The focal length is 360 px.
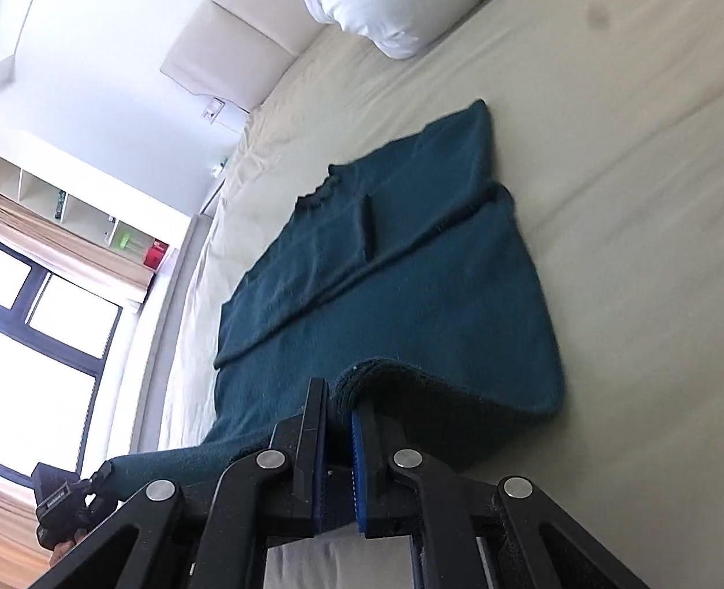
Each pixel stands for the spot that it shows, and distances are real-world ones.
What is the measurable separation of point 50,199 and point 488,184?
110.43 inches

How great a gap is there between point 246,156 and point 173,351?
0.945 meters

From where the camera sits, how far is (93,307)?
6.685ft

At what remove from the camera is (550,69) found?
273 mm

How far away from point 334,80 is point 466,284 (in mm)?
791

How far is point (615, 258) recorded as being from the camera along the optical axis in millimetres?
181

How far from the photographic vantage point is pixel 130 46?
1.326m

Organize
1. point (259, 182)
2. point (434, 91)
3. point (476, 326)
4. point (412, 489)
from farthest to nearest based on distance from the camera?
point (259, 182)
point (434, 91)
point (476, 326)
point (412, 489)

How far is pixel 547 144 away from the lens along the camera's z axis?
251 millimetres

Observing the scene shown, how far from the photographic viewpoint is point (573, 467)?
152mm

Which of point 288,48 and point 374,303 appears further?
point 288,48

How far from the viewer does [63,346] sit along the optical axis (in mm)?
1740

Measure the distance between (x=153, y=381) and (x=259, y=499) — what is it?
5.125ft

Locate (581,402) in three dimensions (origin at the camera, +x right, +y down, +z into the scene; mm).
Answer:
(125, 59, 166)

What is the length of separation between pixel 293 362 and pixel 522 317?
264 mm

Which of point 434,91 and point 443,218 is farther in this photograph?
point 434,91

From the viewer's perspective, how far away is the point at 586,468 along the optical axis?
0.478 ft

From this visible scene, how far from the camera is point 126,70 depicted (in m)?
1.436

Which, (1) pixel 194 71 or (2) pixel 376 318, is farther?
(1) pixel 194 71

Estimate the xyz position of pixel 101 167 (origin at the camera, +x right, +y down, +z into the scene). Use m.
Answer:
(-1.534, -0.778, 1.600)

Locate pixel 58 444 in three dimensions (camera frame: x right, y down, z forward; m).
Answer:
(-1.846, 0.934, 1.432)

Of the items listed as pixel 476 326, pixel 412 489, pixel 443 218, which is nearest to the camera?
pixel 412 489

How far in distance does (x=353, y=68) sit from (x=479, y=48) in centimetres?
45.7
